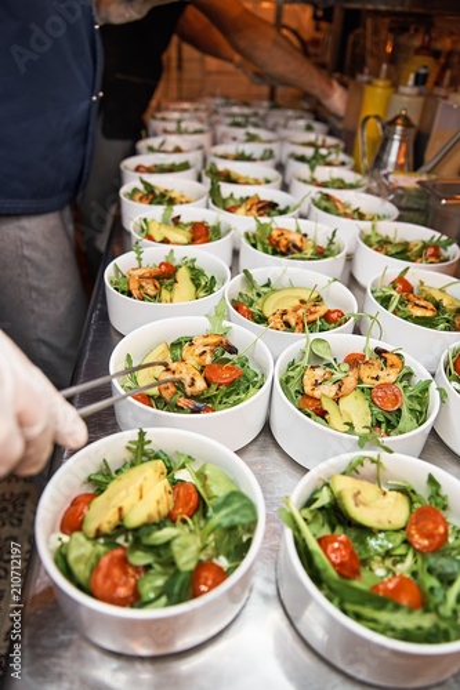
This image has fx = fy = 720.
how long is the sliced avocado @ [122, 497]
Use centimeters. Tell me briefly.
Answer: The real-world length of the sliced avocado @ [122, 497] comes to approximately 7.6 centimetres.
Check whether the width of the red cherry tomato @ [116, 578] is under 5 centimetres.
Answer: Yep.
The white ceramic bowl @ [151, 620] width, in centimeters? Tell me briefly.
Answer: The real width of the white ceramic bowl @ [151, 620] is roughly 14.7 centimetres.
